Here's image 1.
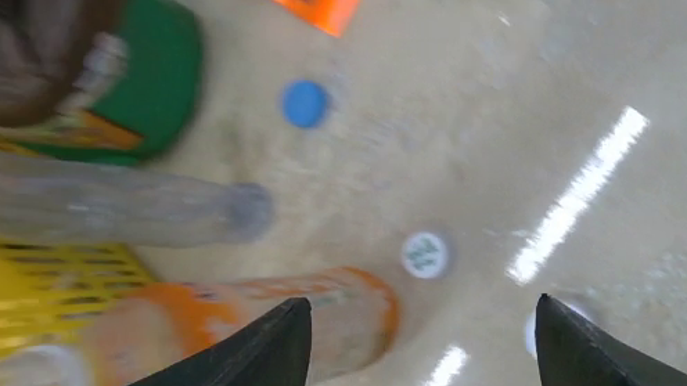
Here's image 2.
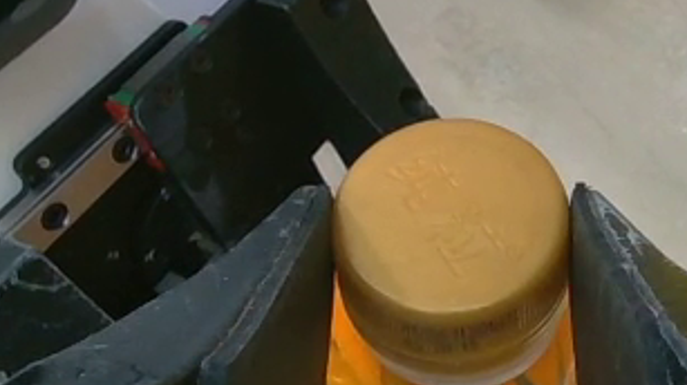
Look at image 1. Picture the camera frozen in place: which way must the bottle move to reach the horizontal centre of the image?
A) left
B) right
B

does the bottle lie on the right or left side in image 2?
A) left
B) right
B

